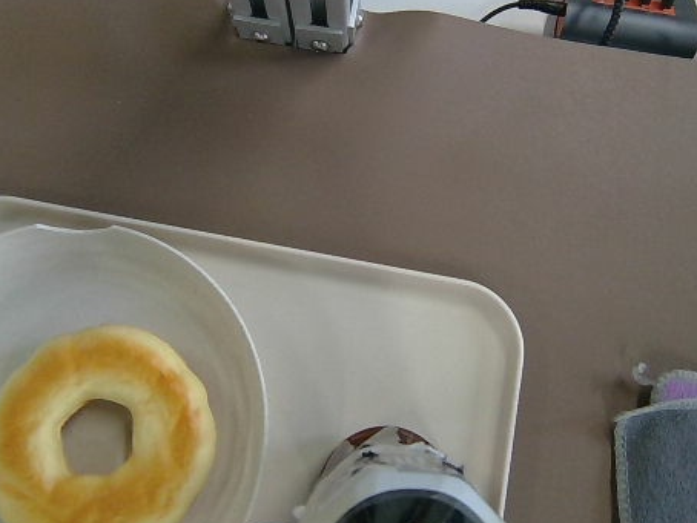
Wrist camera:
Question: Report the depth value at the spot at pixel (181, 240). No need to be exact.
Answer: 37 centimeters

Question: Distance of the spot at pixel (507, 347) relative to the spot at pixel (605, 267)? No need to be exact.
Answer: 7 centimeters

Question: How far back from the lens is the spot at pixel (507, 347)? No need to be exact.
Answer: 36 centimeters

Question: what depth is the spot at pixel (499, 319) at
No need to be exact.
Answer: 36 centimeters

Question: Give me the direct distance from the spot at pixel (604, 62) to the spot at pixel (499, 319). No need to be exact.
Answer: 16 centimeters

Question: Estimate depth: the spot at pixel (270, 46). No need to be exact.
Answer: 40 centimeters

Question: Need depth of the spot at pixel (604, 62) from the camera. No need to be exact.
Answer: 39 centimeters

